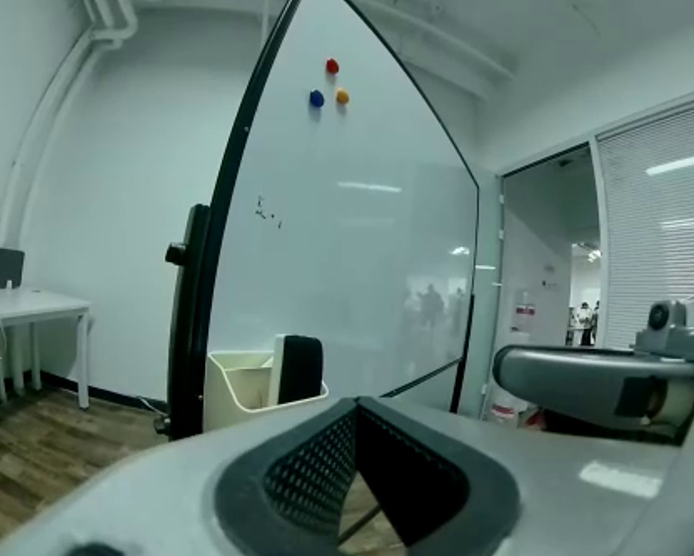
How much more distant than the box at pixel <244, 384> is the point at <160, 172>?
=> 114.5 cm.
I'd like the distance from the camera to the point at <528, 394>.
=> 10.7 cm.
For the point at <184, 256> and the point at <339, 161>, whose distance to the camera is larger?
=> The point at <339, 161>.
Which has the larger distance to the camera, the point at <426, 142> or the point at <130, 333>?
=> The point at <130, 333>.
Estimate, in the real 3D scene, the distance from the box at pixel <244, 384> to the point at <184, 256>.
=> 15.3 cm.
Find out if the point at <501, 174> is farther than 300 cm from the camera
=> No.
